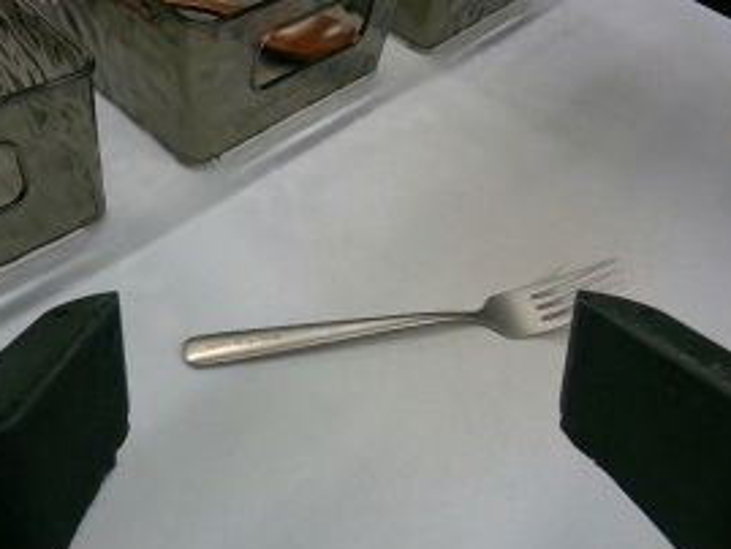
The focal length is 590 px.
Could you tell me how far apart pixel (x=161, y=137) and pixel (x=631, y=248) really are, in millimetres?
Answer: Approximately 246 millimetres.
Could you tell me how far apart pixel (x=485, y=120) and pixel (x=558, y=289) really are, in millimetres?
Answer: Approximately 120 millimetres.
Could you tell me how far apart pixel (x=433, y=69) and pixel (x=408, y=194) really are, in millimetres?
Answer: Approximately 116 millimetres.
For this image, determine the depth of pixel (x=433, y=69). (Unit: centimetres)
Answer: Estimated at 37.8 centimetres.
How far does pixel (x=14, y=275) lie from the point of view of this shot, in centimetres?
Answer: The camera is 22.0 centimetres from pixel (x=14, y=275).
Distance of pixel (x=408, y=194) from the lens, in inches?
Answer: Looks like 12.0 inches.
